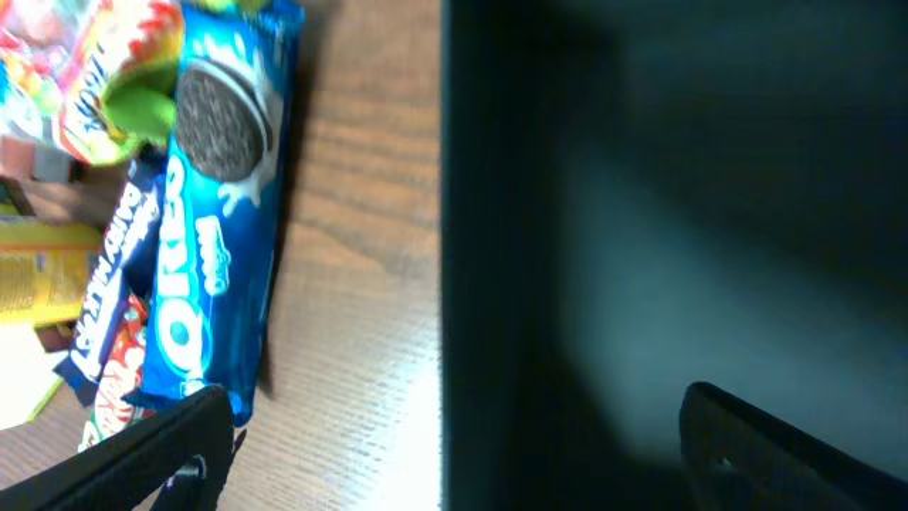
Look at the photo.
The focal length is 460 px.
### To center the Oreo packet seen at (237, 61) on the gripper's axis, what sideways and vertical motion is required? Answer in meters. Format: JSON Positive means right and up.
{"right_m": -0.08, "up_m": 0.06}

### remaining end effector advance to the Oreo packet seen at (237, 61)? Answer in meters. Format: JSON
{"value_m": 0.12}

